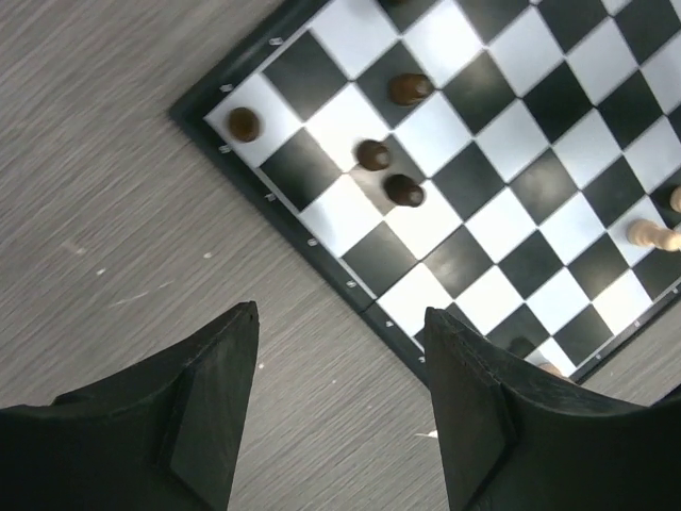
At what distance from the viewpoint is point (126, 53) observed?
0.22 meters

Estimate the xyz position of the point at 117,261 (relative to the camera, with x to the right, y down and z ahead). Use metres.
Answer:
(-0.118, 0.003, 0.245)

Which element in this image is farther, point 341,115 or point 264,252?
point 264,252

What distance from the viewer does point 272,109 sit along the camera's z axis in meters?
0.22

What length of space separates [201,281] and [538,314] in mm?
198

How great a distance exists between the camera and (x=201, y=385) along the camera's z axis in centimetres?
9.2

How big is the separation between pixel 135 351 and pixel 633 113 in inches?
12.13

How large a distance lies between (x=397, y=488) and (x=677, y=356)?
0.22 m

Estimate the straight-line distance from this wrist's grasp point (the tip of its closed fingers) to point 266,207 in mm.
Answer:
103

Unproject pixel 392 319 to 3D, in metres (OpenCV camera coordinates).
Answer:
(0.029, 0.036, 0.261)

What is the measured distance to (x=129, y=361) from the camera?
0.852ft

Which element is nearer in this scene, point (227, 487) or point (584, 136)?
point (227, 487)

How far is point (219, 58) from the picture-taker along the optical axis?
8.96 inches

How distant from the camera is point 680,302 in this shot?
1.016ft

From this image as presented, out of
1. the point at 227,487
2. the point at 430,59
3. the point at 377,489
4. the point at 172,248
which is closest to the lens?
the point at 227,487

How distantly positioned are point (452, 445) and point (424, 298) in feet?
0.52

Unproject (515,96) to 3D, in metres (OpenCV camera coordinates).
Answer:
(0.092, -0.083, 0.239)

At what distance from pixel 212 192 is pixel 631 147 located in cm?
23.4

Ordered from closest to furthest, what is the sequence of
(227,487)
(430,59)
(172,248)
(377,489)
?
1. (227,487)
2. (430,59)
3. (172,248)
4. (377,489)

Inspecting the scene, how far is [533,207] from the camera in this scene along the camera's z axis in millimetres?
256

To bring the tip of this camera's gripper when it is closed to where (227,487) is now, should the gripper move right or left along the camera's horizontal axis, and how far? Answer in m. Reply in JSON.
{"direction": "left", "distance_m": 0.027}

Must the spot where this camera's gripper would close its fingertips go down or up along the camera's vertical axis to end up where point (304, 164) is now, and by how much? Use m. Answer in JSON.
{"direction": "up", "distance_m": 0.064}

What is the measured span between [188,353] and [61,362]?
0.660ft

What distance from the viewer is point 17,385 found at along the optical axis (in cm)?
25.4

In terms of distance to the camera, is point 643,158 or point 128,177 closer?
point 128,177

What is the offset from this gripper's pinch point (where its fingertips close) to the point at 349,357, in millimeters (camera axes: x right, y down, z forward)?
(7, 43, 131)

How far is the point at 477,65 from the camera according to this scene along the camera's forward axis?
23.2 centimetres
